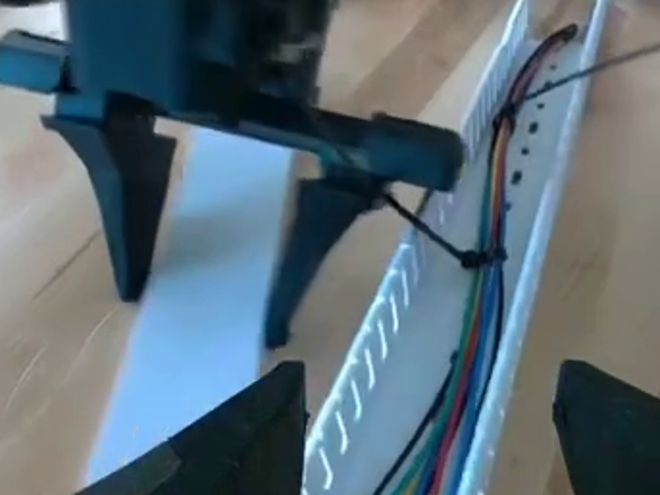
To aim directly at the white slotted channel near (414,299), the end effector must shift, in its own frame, down.
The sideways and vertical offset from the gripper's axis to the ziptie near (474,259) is 3.9cm right and 3.6cm down.
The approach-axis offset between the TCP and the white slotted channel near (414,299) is 17.0cm.
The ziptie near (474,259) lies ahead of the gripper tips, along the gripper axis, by 19.3cm.
